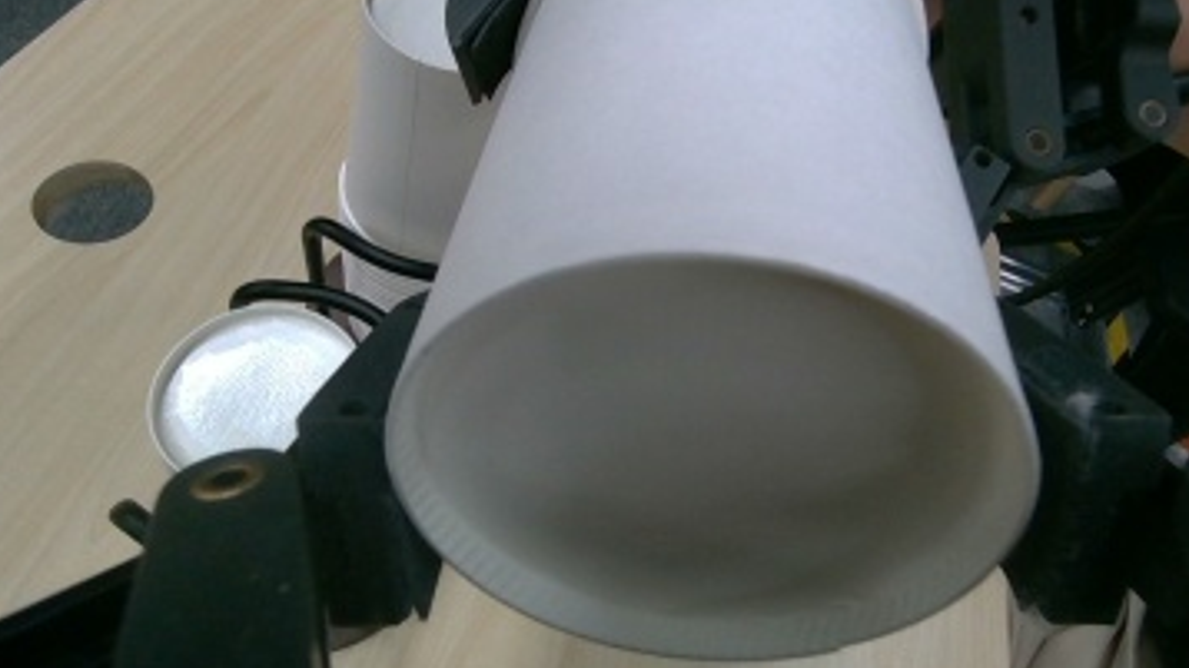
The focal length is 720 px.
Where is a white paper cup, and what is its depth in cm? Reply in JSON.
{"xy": [712, 456], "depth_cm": 7.7}
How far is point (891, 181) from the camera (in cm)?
6.6
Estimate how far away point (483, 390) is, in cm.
7.0
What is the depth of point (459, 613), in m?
0.311
